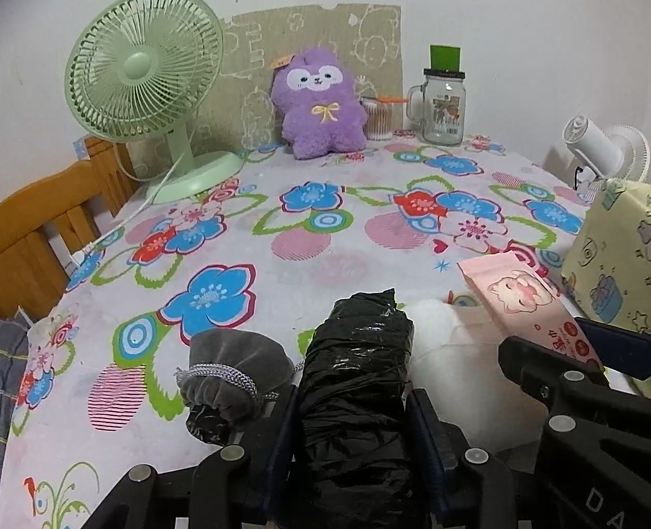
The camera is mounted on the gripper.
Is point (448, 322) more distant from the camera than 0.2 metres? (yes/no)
no
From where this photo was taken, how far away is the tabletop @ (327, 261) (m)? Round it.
0.26 metres
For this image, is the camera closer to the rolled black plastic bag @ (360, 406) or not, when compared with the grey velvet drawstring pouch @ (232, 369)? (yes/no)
yes
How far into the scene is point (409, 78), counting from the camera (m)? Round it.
0.55 metres
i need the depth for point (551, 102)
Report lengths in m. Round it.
0.59 metres
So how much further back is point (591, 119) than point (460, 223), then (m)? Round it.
0.33 metres
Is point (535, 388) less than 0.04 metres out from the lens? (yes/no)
no
